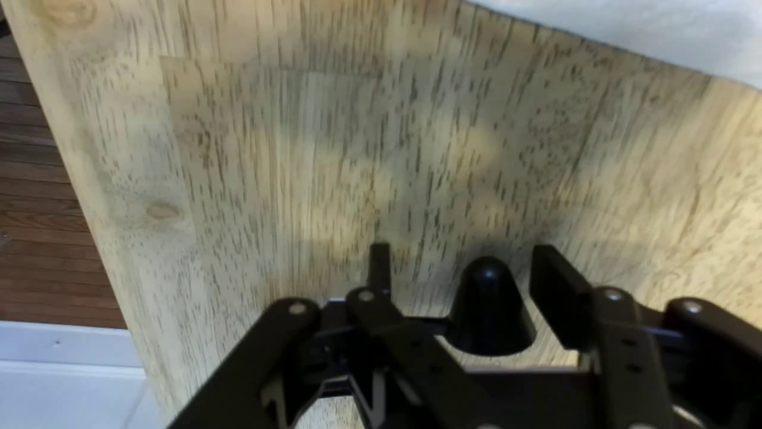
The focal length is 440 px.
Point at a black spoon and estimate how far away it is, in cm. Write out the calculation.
Location: (489, 318)
Opposite edges: (456, 291), (511, 354)
Apparent size = √((511 − 456)² + (354 − 291)²) = 84 px
Real size ≈ 3.0 cm
Depth = focal length × real size ÷ apparent size = 440 × 3.0 ÷ 84 = 15.7 cm
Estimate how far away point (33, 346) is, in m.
1.521
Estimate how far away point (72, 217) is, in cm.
125.5
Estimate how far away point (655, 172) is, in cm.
14.8
